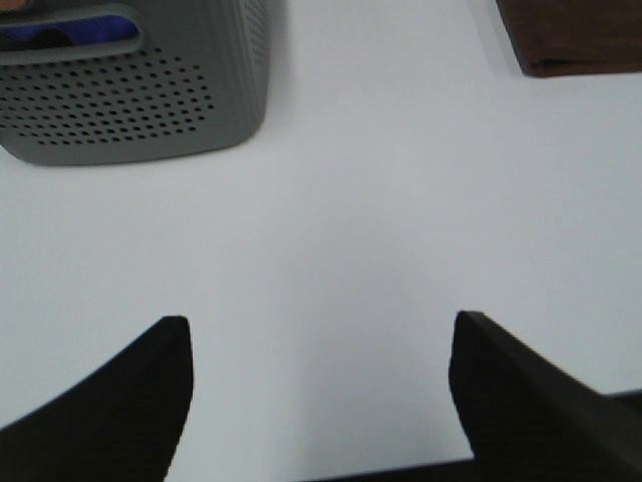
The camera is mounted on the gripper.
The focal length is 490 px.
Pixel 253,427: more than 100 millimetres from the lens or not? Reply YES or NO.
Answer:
YES.
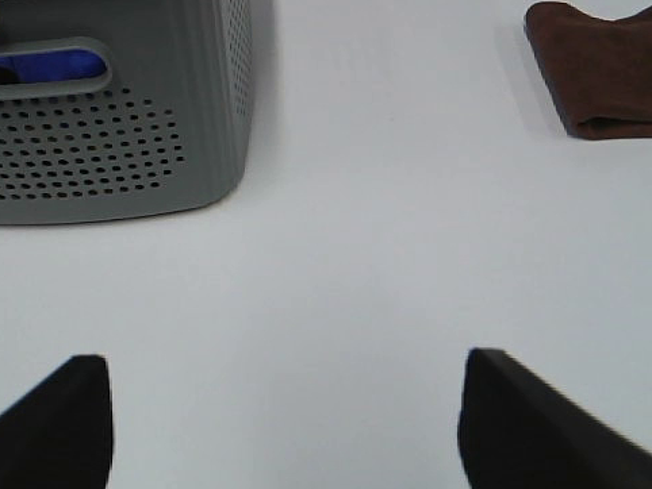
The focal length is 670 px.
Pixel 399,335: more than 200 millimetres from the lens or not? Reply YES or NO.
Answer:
YES.
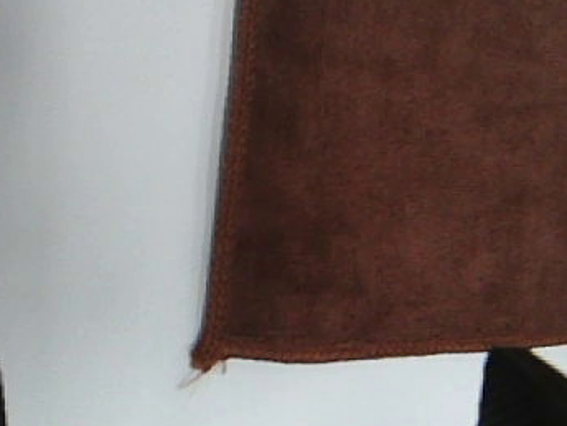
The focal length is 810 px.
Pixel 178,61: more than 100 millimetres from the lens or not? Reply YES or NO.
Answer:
YES.
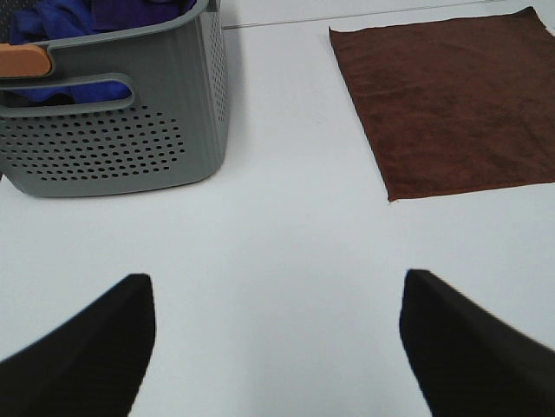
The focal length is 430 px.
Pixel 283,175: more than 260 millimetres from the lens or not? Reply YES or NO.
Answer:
YES.
